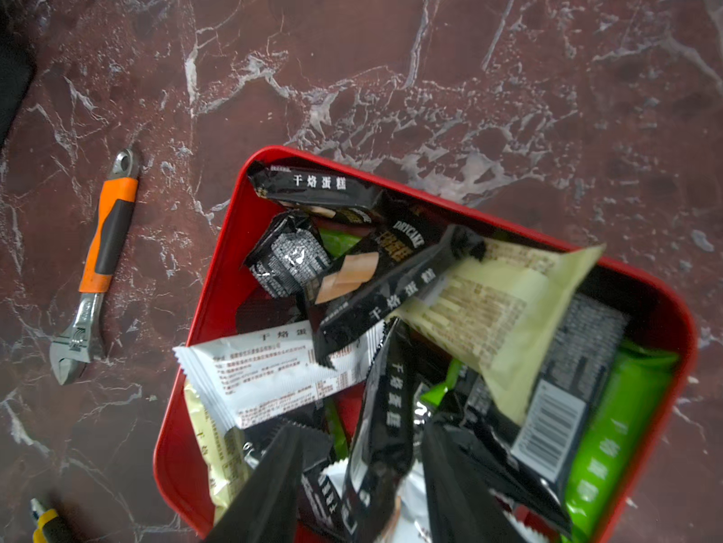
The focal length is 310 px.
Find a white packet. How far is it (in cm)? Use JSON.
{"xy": [255, 374], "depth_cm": 13.6}
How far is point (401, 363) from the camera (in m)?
0.138
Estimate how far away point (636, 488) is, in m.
0.142
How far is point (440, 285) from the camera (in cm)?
12.5
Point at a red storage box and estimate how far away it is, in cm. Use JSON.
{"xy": [662, 325], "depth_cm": 10.0}
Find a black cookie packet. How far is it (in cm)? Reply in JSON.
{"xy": [418, 245], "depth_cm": 11.9}
